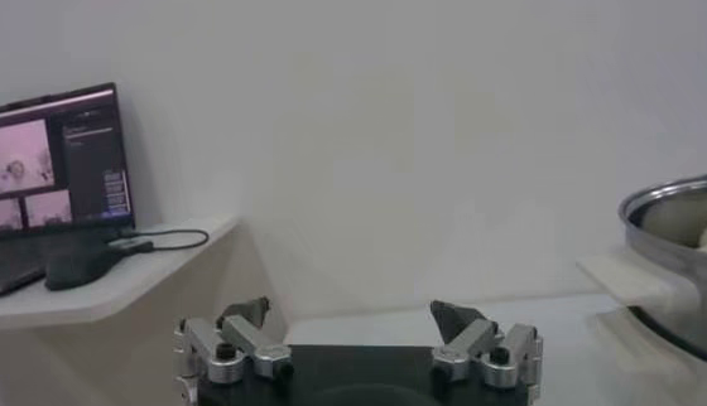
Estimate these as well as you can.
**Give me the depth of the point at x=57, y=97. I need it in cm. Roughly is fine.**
About 68 centimetres.

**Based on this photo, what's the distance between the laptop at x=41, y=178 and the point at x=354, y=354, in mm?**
Looks like 772 millimetres.

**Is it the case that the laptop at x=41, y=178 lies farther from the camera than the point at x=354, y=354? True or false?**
true

